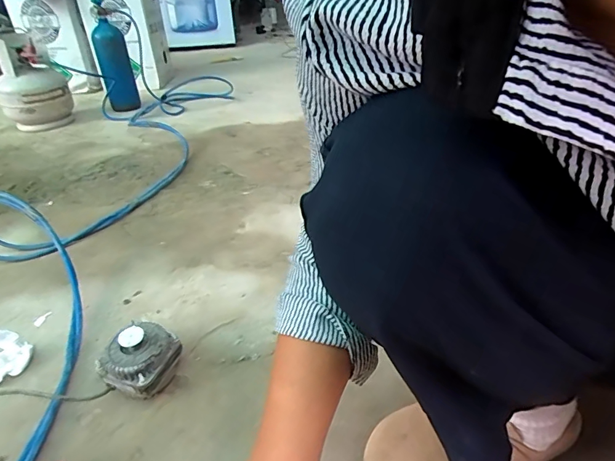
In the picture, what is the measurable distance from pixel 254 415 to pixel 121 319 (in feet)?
0.892

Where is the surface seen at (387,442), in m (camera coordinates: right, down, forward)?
(0.084, 0.223, 0.442)

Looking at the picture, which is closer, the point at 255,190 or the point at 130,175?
the point at 255,190

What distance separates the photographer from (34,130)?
1355 millimetres

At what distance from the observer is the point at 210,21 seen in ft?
7.755

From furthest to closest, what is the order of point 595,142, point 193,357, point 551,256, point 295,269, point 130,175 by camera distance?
point 130,175 → point 193,357 → point 295,269 → point 551,256 → point 595,142

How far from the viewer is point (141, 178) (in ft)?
3.324

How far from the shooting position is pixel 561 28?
12.7 centimetres

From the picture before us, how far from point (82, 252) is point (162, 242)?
5.55 inches

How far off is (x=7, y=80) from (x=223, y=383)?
124.7cm

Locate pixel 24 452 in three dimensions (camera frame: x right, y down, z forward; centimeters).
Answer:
(-31.7, 24.8, 47.2)

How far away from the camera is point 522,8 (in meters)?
0.135

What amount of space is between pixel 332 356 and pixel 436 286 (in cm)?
19.2

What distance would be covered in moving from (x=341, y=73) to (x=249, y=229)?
0.622 metres

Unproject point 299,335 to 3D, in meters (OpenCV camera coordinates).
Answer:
(-0.007, 0.089, 0.355)

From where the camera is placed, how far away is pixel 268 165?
1.030m

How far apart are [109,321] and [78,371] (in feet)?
0.295

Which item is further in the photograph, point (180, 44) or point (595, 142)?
point (180, 44)

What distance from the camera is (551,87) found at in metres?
0.126

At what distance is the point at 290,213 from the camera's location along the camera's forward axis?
2.744ft

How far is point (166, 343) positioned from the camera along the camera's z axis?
1.757 ft

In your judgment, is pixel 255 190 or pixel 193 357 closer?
pixel 193 357

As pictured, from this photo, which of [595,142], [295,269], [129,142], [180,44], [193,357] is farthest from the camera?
[180,44]
